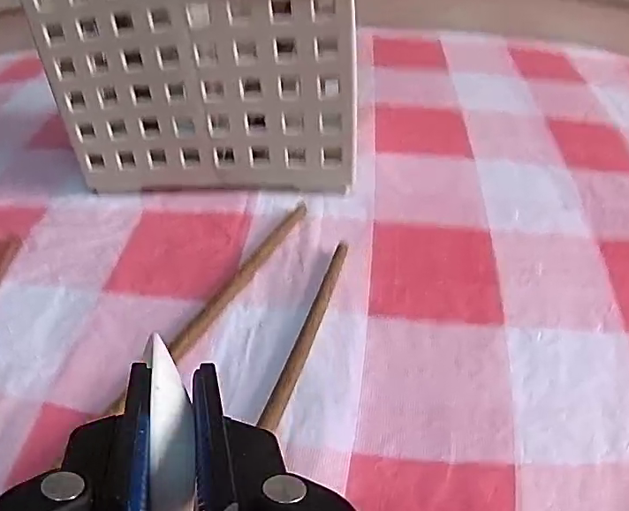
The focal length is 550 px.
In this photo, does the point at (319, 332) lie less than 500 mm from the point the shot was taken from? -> yes
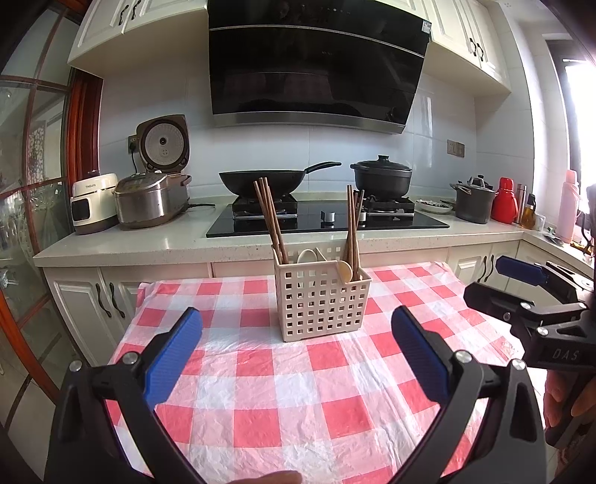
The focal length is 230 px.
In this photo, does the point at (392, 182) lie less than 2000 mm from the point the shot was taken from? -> yes
